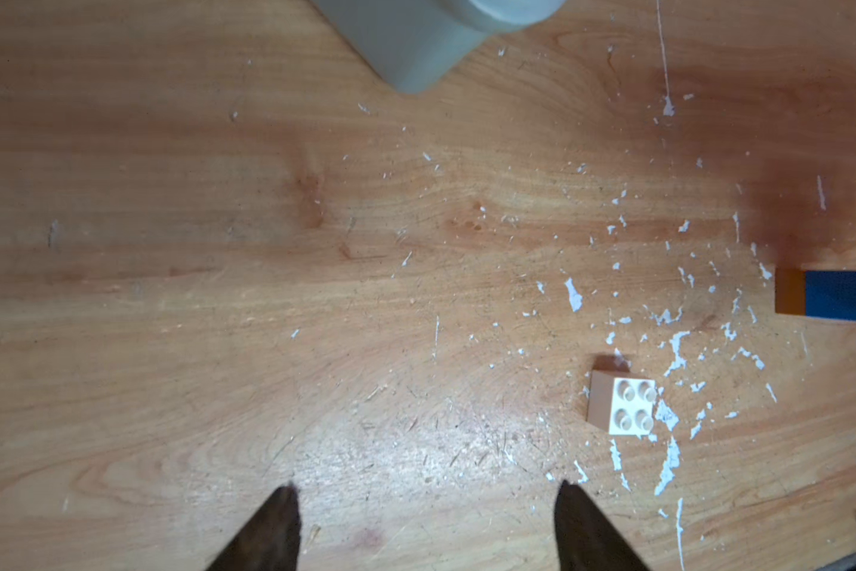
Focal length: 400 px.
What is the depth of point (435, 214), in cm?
22.0
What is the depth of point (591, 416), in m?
0.255
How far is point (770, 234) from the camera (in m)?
0.310
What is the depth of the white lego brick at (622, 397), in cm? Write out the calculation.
Actual span: about 3.6 cm
Edges: (618, 435), (626, 374)
Apparent span = sqrt((626 - 618)^2 + (435 - 374)^2) = 62 px
Depth = focal length * actual span / apparent span = 400 * 3.6 / 62 = 23.2 cm
